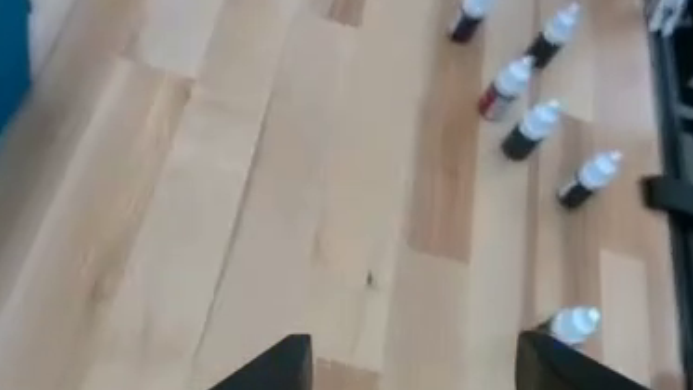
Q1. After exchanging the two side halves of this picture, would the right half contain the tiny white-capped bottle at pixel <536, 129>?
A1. No

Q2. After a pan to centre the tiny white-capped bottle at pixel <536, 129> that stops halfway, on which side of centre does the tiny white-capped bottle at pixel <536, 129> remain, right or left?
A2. Right

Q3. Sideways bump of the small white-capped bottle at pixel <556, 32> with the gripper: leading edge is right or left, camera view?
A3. Right

